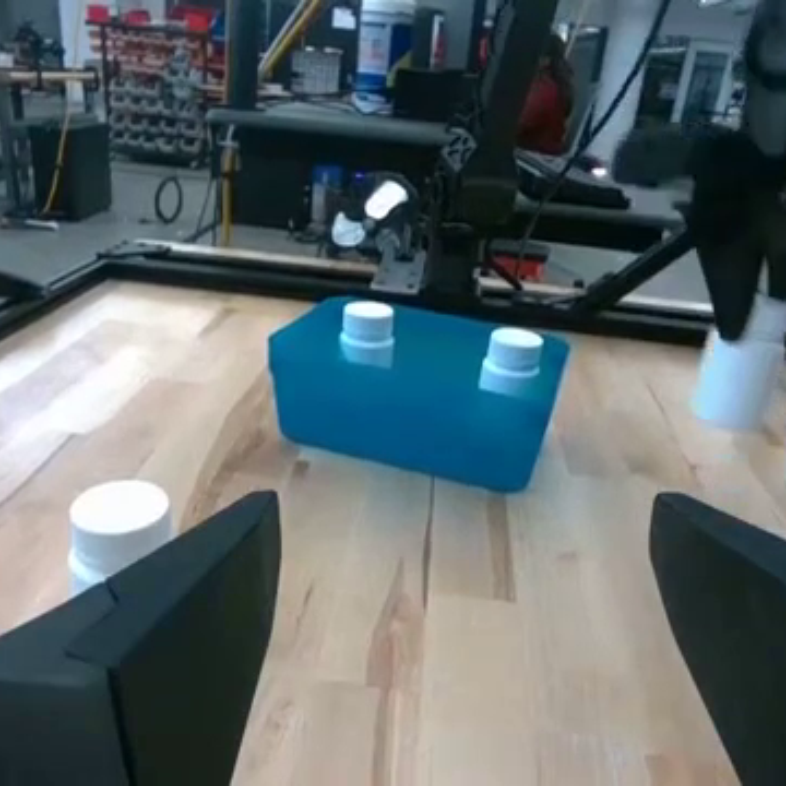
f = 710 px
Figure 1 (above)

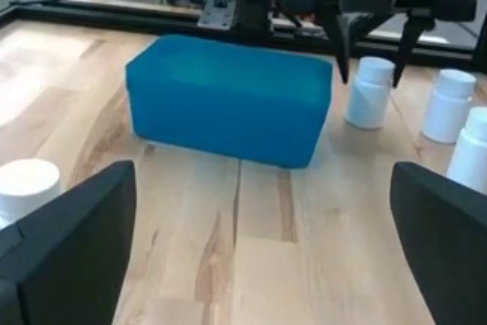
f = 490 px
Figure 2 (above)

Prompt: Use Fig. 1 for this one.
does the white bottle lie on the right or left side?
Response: left

